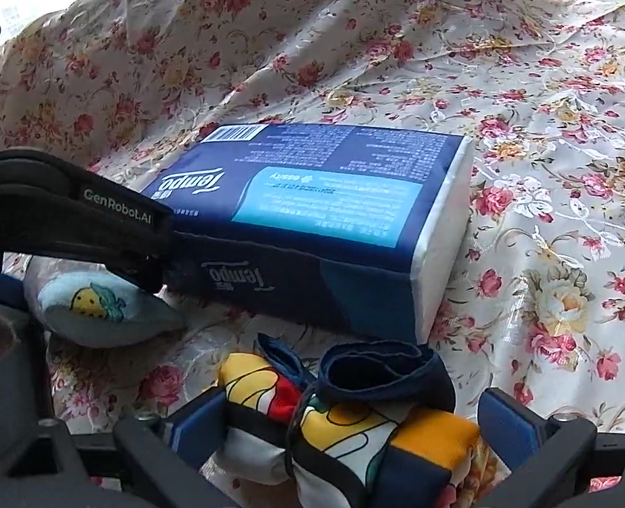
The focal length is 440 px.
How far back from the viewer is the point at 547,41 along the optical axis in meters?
0.41

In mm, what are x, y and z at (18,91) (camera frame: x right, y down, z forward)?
(-338, -189, 395)

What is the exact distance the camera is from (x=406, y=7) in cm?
41.4

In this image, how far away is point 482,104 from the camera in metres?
0.33

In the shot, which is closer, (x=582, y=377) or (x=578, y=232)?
(x=582, y=377)

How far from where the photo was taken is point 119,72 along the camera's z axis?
0.41 meters

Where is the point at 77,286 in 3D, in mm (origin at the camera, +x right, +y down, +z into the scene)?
(-108, 13, 180)

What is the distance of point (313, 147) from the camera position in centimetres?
20.5

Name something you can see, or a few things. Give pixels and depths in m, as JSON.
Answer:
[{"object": "floral cloth", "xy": [614, 192], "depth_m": 0.221}]

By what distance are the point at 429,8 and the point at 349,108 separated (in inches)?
6.92

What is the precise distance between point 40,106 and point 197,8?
0.666 feet

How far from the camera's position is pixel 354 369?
0.11 meters

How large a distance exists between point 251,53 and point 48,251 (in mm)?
331

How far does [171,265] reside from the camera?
21.6 cm

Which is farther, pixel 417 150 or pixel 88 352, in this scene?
pixel 88 352

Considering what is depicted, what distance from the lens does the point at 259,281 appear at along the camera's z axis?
0.628 ft

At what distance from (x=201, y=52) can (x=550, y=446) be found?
44.9cm

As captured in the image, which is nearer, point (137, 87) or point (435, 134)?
point (435, 134)
